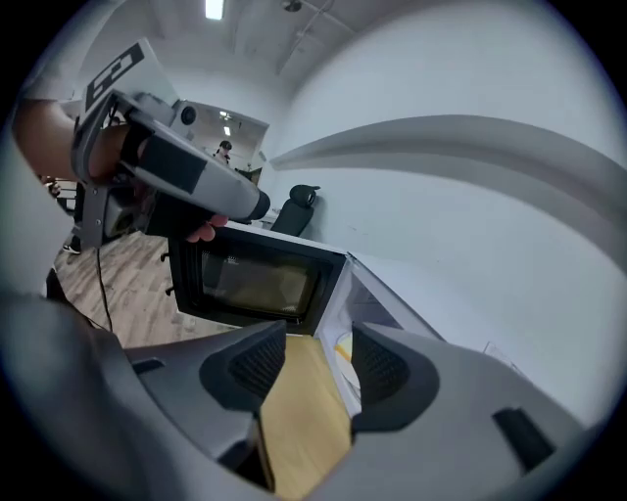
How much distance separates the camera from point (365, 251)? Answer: 71.9 cm
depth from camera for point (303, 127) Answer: 122.5 cm
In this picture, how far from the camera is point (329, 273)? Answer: 29.3 cm
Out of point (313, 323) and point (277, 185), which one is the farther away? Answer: Point (277, 185)
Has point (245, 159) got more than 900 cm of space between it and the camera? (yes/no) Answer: No
